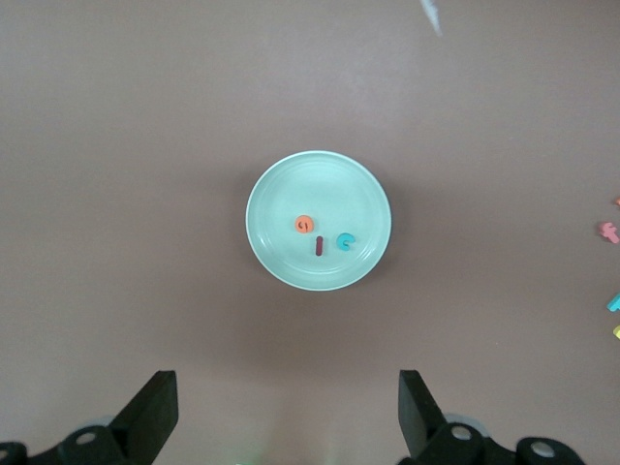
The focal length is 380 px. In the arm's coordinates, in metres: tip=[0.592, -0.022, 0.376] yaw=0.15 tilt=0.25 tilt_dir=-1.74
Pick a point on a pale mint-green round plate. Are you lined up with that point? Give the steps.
Pale mint-green round plate: at (324, 186)
Where the gripper would land: (327, 193)
Offset right in the image ≈ -0.005 m
Offset up in the image ≈ 0.010 m
Image right, in the arm's axes = (cos(yaw), sin(yaw)) = (cos(0.15), sin(0.15)) = (0.989, 0.149)
Image up, in the arm's axes = (-sin(yaw), cos(yaw)) = (-0.149, 0.989)
Move = offset right × image right + offset up × image up = -0.005 × (0.989, 0.149) + 0.010 × (-0.149, 0.989) = (-0.006, 0.009) m
New position = tip + move = (0.592, -0.022) + (-0.006, 0.009) = (0.586, -0.013) m
Distance to move = √((-0.006)² + 0.009²) = 0.011 m
Lined up (within 0.02 m)? 0.011 < 0.02, so yes
